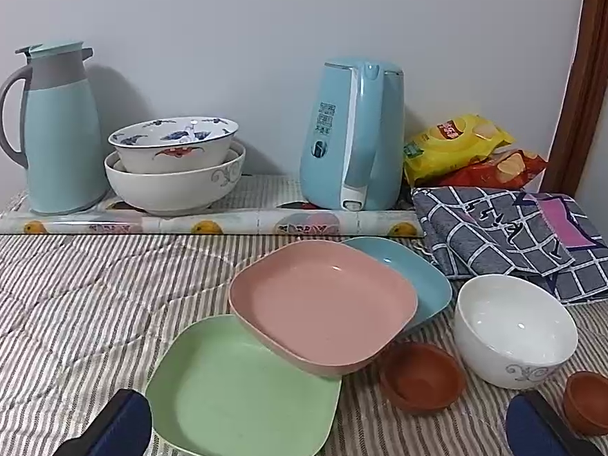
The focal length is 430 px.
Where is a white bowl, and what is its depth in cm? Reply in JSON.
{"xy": [515, 329], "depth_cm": 39.3}
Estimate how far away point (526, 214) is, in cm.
52.1
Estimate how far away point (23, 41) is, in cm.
47.5
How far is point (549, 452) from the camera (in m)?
0.082
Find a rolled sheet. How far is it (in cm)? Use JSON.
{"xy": [206, 225], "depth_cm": 50.1}
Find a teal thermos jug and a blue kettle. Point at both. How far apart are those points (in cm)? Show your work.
Teal thermos jug: pixel (57, 131), depth ≈ 45.8 cm
Blue kettle: pixel (355, 134), depth ≈ 46.0 cm
Offset in the image plane ≈ 39.1 cm
Depth offset = 46.0 - 45.8 = 0.2 cm
Total distance = sqrt(offset in the image plane^2 + depth offset^2) = sqrt(39.1^2 + 0.2^2) = 39.1 cm
